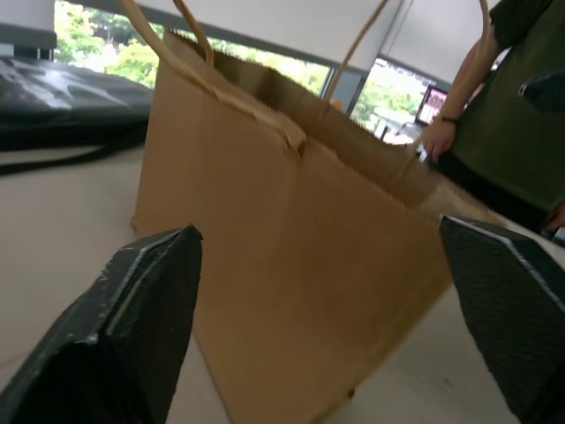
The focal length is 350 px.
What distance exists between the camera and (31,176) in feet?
1.068

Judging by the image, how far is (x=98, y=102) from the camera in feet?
1.401

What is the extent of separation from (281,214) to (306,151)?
0.099ft

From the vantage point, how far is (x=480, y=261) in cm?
8.0

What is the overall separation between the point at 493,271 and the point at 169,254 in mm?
70

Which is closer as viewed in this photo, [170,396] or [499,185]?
[170,396]

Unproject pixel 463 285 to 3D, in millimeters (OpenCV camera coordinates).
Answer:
(46, 19, 88)

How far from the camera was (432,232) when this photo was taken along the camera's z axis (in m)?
0.105

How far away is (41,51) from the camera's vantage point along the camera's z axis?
0.602 m

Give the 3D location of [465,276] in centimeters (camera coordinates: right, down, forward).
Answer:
(4.6, 1.6, 8.7)

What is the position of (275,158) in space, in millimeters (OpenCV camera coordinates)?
(-3, -22, 144)

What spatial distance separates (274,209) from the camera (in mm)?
151

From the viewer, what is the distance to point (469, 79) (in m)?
0.929

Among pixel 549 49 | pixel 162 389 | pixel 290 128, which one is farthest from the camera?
pixel 549 49

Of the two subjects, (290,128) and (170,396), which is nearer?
(170,396)

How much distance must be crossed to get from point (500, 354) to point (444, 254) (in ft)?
0.116

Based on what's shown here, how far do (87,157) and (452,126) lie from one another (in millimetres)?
926

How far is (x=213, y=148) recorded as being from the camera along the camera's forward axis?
0.180 m

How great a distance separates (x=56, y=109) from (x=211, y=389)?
1.106 feet

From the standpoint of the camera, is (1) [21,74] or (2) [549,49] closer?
(1) [21,74]

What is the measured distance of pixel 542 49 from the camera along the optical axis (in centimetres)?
83.7

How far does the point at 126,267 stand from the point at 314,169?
83 millimetres

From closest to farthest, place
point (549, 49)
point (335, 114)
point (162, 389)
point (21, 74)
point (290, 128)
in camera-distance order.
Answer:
point (162, 389), point (290, 128), point (335, 114), point (21, 74), point (549, 49)
